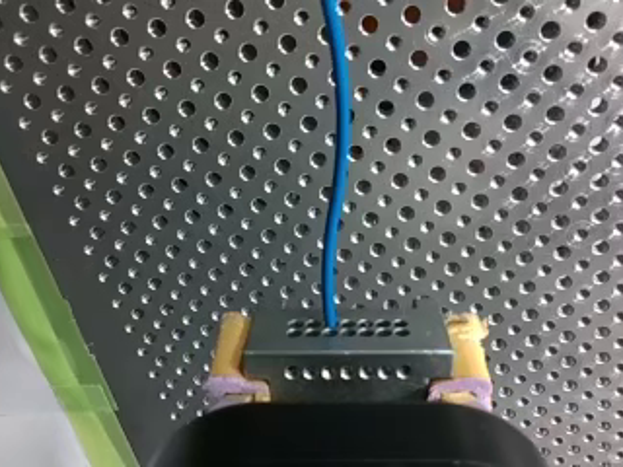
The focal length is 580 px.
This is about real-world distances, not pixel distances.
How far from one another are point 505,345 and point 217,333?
0.183 metres

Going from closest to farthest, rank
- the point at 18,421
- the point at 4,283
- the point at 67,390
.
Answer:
the point at 4,283 < the point at 67,390 < the point at 18,421

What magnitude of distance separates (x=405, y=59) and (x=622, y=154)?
12.1 cm

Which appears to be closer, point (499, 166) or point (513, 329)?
point (499, 166)

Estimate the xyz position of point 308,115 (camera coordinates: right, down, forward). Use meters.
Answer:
(-0.001, -0.061, 0.305)

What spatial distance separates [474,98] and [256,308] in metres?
0.179

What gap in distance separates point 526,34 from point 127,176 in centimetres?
22.0

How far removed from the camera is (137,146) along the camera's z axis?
32.3 centimetres

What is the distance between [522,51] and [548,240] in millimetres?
105

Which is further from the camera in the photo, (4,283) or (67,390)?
(67,390)

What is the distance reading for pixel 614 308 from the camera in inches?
13.10

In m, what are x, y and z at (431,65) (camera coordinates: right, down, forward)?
(0.057, -0.081, 0.281)

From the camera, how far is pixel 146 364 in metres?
0.401

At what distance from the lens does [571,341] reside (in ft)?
1.142

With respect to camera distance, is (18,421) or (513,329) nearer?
(513,329)

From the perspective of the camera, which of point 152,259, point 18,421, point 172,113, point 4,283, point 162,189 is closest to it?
point 172,113

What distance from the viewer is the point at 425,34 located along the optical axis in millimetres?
275

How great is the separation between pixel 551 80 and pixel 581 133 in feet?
0.103

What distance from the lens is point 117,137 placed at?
1.054 feet

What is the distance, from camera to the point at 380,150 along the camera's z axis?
30.5 centimetres

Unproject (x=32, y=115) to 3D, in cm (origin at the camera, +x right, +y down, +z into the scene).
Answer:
(-14.7, -6.2, 32.2)

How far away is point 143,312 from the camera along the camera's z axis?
0.383 meters

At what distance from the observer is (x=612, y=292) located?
328 millimetres
